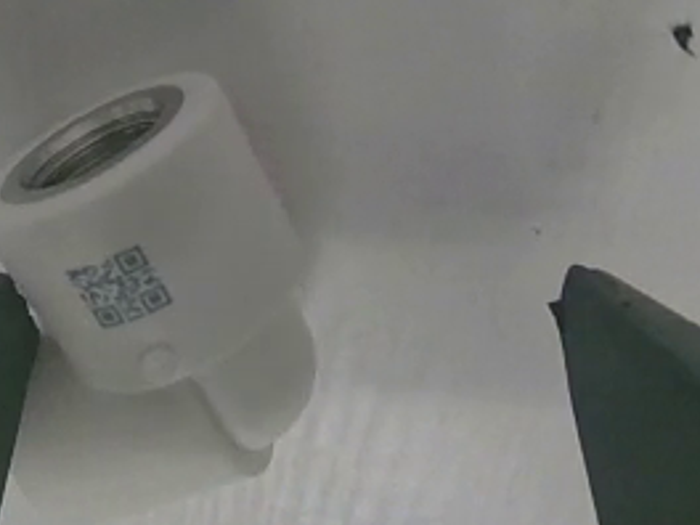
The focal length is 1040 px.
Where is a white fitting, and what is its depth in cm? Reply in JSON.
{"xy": [139, 229], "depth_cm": 12.6}
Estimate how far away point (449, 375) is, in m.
0.180
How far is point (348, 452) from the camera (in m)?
0.187
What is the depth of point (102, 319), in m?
0.129
